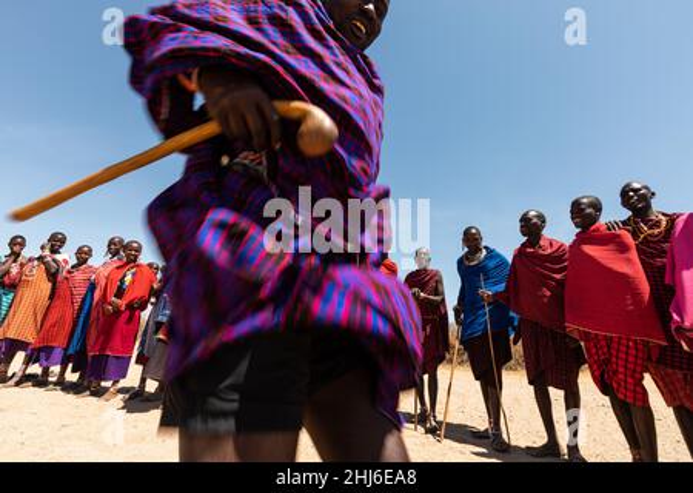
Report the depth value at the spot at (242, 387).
1.48 metres
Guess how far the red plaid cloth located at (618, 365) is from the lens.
3.60 metres
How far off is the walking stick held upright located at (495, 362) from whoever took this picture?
4.63 metres
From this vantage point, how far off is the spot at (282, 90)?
1.58 metres
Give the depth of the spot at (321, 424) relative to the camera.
1.62 metres
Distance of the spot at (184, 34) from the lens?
1.55 metres
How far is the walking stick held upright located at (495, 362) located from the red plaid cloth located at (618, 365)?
1.13 metres
